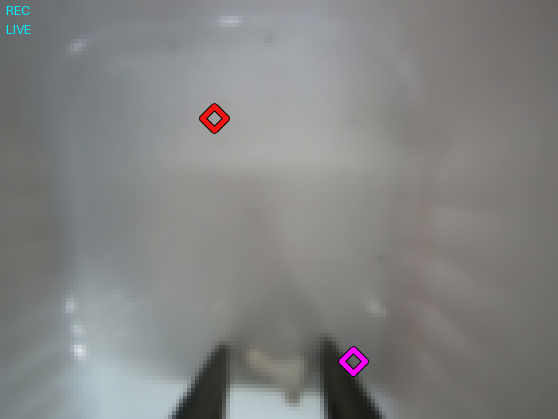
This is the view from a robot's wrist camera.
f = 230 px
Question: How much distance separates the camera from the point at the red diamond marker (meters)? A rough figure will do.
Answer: ~0.08 metres

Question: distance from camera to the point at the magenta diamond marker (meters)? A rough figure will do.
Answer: ~0.10 metres

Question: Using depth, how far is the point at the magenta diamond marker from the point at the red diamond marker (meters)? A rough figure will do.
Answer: ~0.10 metres

